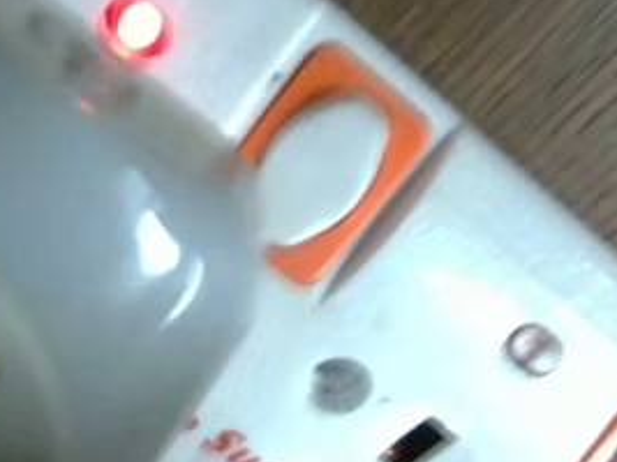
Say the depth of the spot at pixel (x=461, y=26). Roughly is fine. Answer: Roughly 10 cm.
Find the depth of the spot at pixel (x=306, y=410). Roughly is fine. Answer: Roughly 9 cm.
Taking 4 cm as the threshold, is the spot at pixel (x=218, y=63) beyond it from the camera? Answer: Yes.
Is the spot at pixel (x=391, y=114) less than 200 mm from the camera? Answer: Yes.
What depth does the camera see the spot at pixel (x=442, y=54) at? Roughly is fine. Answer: Roughly 10 cm.
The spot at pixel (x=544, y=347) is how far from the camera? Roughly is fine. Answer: Roughly 9 cm.
